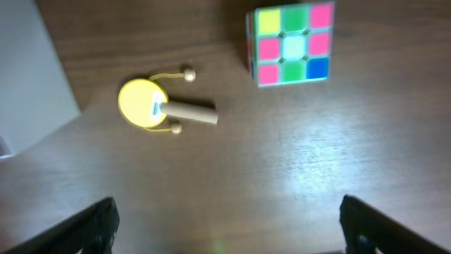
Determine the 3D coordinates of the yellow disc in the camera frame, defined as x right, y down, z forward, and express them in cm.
(-8.2, -3.1, 23.3)
